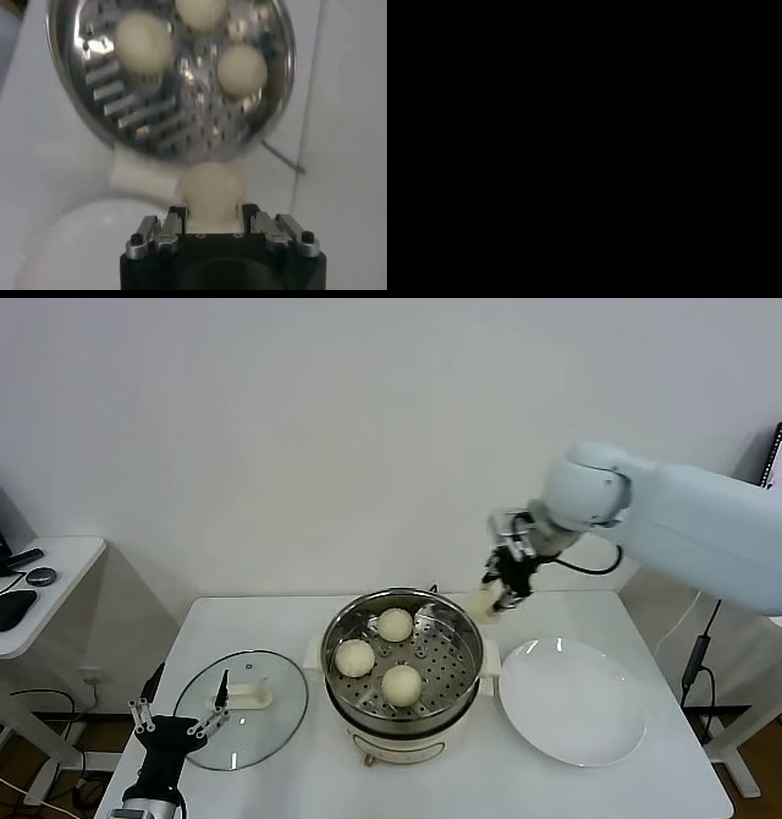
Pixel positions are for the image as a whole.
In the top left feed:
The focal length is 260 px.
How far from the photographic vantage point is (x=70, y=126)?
46.1cm

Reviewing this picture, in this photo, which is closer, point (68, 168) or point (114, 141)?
point (114, 141)

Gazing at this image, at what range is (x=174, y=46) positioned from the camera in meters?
0.375

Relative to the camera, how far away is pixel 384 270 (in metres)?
0.618

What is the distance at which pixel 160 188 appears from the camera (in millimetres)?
306

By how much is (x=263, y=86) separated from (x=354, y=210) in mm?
440

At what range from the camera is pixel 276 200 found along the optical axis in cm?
55.8

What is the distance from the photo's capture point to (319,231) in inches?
22.81

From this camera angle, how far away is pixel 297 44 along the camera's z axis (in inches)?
23.47

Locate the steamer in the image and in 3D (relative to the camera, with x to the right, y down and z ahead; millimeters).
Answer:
(262, 129), at (89, -20, 333)

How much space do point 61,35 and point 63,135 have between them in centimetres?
20.0

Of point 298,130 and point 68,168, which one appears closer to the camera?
point 68,168

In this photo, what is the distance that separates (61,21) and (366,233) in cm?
74.1

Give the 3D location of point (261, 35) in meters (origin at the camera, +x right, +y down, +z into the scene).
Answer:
(0.100, -0.161, 0.381)

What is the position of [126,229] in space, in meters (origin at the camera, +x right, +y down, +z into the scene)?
(-0.118, 0.150, 0.464)

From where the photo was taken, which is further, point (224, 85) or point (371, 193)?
point (371, 193)

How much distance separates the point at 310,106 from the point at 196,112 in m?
0.350

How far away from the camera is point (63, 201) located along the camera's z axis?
0.448 metres
